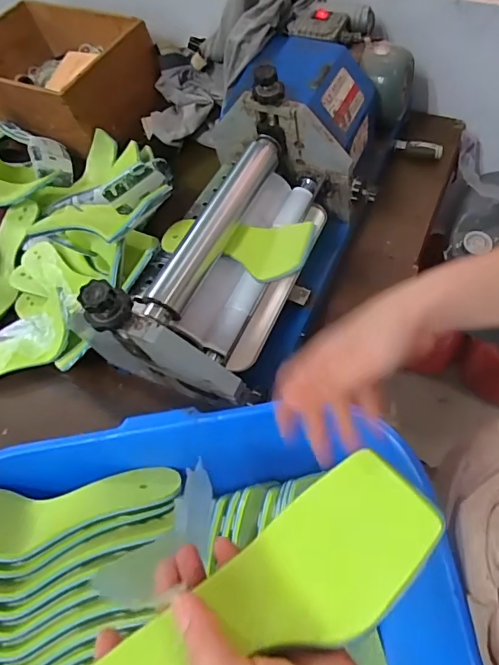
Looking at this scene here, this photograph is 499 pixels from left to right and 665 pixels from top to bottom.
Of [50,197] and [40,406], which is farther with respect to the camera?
[50,197]

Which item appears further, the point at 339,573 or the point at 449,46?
the point at 449,46

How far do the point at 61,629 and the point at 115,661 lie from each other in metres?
0.24

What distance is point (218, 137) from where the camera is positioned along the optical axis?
0.68 metres

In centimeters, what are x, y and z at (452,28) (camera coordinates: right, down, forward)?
(35.5, -53.3, 70.5)

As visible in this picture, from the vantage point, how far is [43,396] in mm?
757

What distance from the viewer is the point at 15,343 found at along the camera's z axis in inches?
29.75

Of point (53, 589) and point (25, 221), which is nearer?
point (53, 589)

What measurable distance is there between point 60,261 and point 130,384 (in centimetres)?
23.5

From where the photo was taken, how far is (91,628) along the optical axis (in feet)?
1.62

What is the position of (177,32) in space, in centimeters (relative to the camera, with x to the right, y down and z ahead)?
(-18.3, -76.0, 110.7)

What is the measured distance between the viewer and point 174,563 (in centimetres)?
32.3

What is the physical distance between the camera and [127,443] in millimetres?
533

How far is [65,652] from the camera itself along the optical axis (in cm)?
49.0

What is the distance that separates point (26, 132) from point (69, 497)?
2.411 feet

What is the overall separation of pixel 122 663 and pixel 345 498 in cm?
14.2

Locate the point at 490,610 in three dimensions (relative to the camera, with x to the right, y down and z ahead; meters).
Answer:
(0.188, 0.211, 0.374)

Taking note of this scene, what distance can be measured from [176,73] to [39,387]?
679mm

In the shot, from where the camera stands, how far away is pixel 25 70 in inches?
41.17

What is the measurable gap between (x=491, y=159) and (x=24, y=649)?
3.311ft

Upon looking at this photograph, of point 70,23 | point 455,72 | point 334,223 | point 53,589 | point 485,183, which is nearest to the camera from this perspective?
point 53,589

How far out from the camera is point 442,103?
2.757 ft

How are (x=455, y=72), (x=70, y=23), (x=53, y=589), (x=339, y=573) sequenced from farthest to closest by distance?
1. (x=70, y=23)
2. (x=455, y=72)
3. (x=53, y=589)
4. (x=339, y=573)
